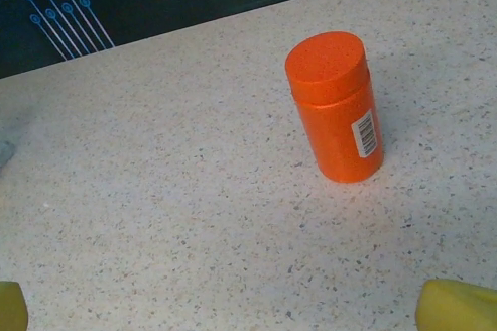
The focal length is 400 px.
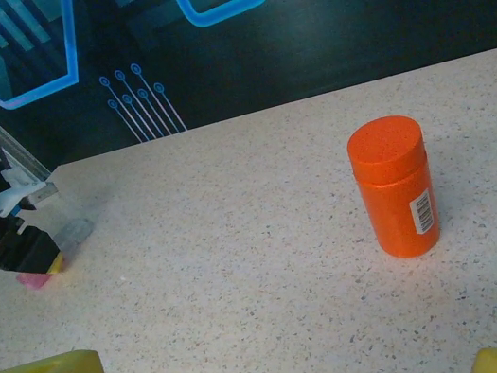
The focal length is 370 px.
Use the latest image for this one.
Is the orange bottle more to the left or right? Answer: right
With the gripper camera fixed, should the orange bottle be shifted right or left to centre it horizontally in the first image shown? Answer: left
